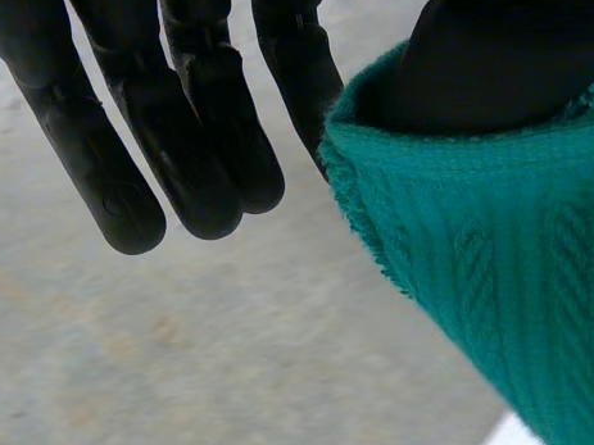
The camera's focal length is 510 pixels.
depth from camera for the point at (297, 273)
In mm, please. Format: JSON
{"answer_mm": 679}
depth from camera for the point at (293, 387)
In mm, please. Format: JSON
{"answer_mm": 643}
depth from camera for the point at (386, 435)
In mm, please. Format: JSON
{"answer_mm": 647}
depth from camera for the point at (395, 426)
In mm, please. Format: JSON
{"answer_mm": 652}
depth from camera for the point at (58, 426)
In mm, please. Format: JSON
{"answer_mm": 589}
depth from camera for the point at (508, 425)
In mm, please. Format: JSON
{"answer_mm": 652}
